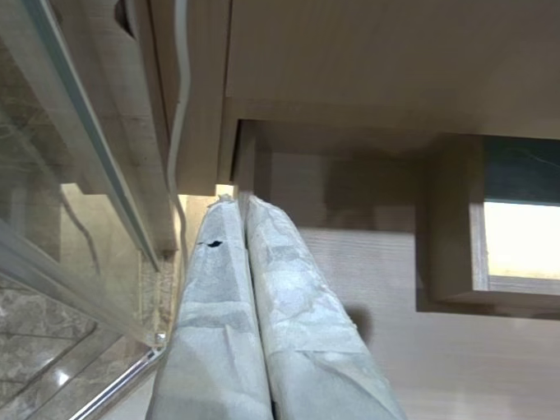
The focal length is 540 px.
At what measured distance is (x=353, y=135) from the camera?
0.641 metres

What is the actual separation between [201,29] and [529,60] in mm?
242

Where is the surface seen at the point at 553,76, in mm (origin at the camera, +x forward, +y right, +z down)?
(457, 207, -102)

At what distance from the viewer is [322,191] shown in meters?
0.689

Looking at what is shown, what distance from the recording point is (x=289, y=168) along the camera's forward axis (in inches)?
27.12

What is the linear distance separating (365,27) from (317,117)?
0.455 ft

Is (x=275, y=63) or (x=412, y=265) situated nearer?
(x=275, y=63)

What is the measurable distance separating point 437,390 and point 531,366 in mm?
125

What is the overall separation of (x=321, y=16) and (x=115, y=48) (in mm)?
141

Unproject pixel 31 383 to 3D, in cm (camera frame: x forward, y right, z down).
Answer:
(74.2, -37.4, 26.1)

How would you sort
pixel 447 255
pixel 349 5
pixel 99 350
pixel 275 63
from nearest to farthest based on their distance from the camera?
1. pixel 349 5
2. pixel 275 63
3. pixel 447 255
4. pixel 99 350

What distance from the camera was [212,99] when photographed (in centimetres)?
47.0

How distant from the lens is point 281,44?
40.1 centimetres

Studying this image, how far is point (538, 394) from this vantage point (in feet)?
2.273

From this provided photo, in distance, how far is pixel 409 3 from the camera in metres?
0.365

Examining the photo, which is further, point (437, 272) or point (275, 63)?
point (437, 272)

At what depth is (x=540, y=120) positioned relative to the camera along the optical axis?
527 mm

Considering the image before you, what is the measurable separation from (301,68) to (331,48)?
0.031 meters

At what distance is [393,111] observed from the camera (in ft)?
1.655

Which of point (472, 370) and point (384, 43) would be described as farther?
point (472, 370)

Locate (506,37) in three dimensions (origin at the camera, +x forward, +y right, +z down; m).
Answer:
(0.404, 0.152, -0.118)

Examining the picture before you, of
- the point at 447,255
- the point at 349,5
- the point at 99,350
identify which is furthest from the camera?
the point at 99,350

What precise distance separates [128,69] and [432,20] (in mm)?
204
